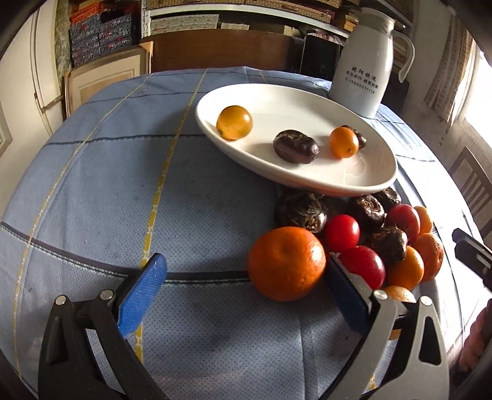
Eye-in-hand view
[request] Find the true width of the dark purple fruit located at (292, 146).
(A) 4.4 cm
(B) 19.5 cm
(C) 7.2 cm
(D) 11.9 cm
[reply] (A)
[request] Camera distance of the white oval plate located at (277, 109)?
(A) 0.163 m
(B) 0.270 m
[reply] (B)
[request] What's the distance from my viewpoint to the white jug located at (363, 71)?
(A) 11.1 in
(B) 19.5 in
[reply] (A)
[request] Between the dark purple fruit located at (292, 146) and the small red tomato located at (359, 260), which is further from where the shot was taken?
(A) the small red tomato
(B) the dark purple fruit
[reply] (B)
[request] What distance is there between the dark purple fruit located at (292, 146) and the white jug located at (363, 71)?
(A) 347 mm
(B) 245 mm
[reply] (A)
